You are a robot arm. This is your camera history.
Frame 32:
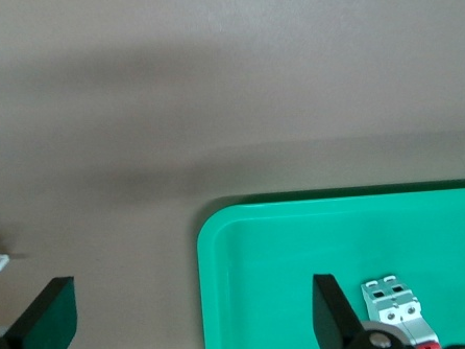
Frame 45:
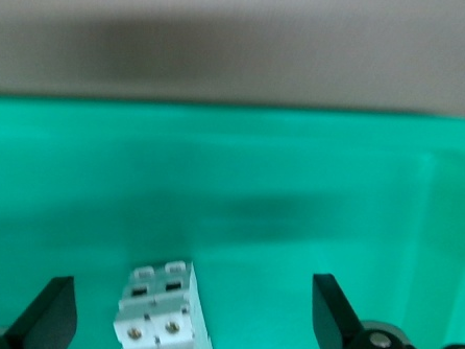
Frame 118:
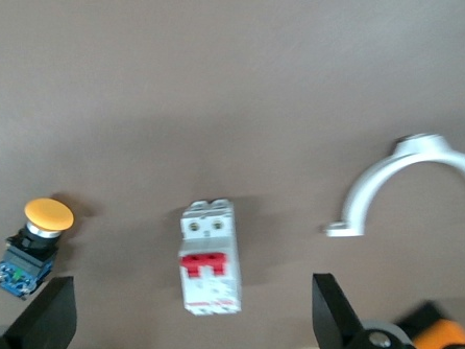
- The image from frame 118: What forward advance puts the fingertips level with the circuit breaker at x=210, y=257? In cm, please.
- 11.1 cm.
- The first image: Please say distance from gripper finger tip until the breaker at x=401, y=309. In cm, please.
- 25.3 cm.
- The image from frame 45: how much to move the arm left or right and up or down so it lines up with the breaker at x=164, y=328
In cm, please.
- Left by 1.5 cm, down by 3.2 cm.
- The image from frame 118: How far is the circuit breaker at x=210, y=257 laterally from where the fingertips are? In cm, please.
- Right by 0.5 cm.
